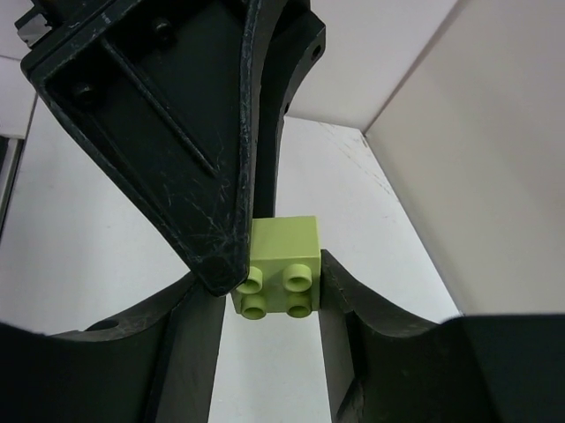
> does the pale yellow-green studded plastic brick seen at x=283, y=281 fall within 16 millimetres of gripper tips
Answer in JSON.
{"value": false}
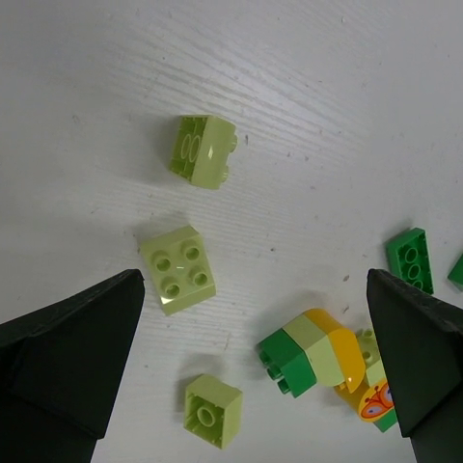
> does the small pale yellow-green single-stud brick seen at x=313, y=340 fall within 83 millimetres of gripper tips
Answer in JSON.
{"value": false}
